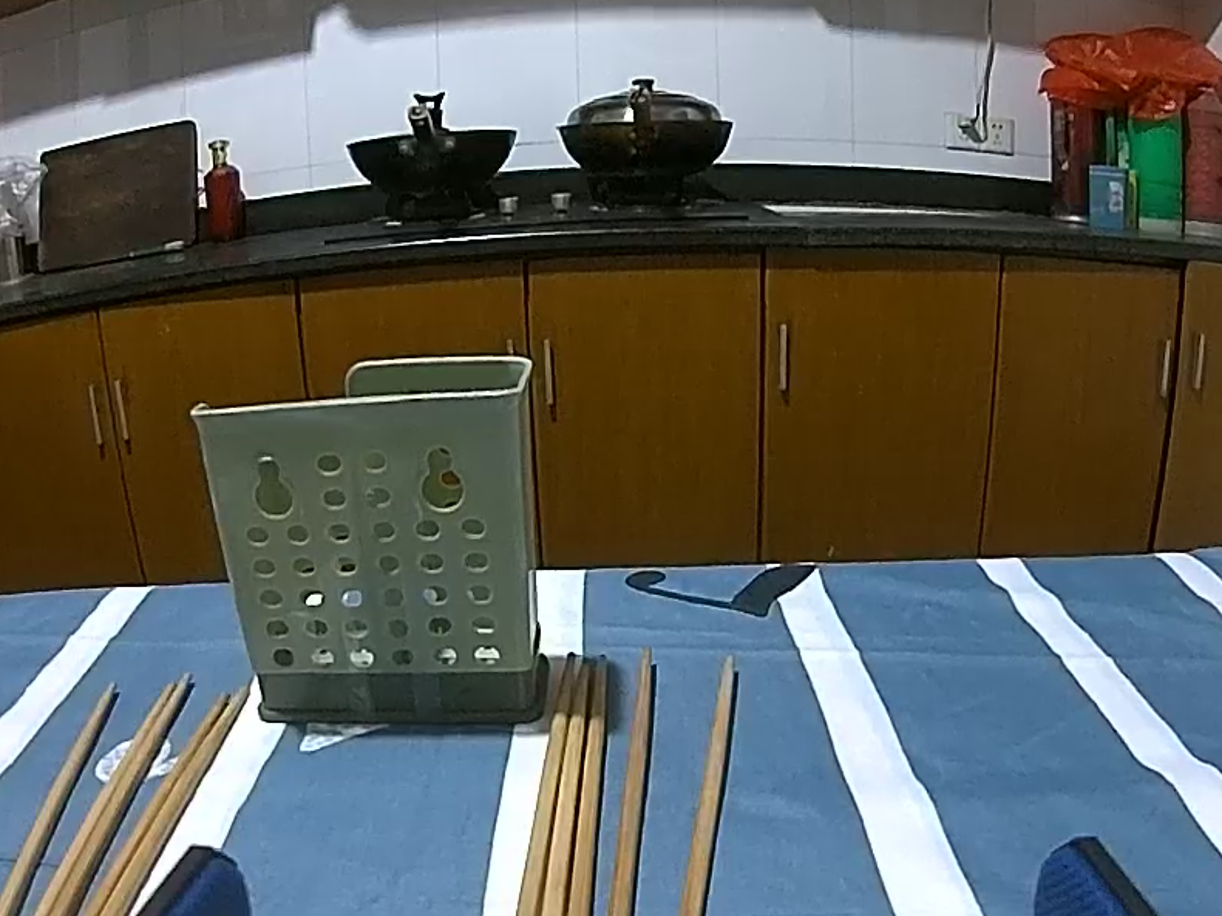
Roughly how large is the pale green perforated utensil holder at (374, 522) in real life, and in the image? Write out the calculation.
True span ≈ 15.6 cm
Edges: (361, 365), (376, 722)
Span in the image = √((376 − 361)² + (722 − 365)²) = 357 px
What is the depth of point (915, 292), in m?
1.491
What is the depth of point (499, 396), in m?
0.337
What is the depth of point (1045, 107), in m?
1.861
